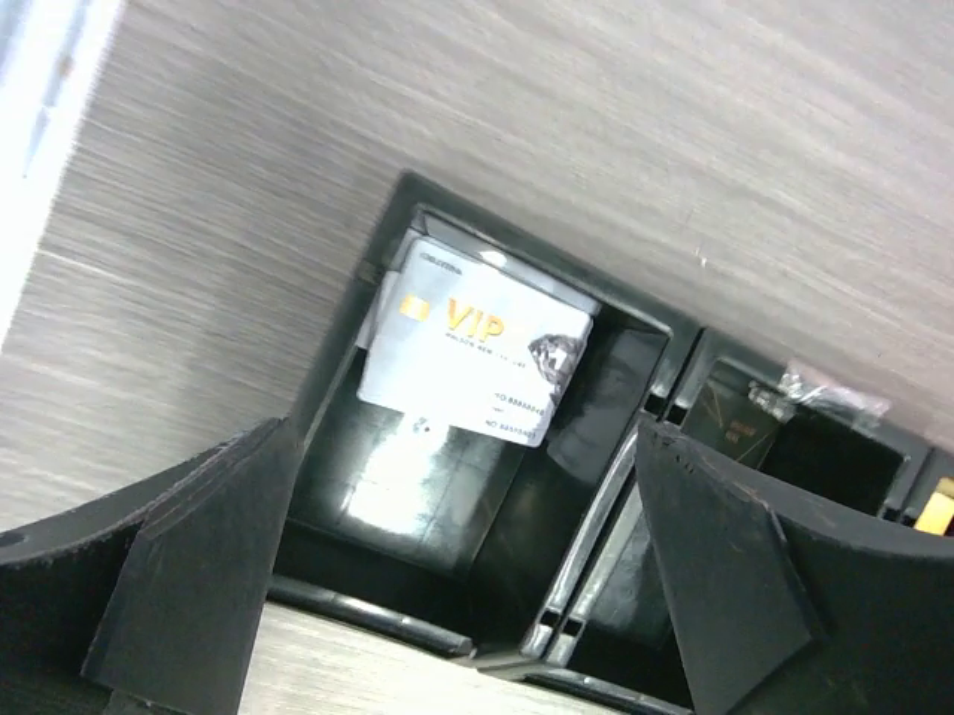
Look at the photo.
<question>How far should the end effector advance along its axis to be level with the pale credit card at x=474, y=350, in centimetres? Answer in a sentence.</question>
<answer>Along the tool axis, the pale credit card at x=474, y=350 sits beyond the tool tip by 8.1 cm.</answer>
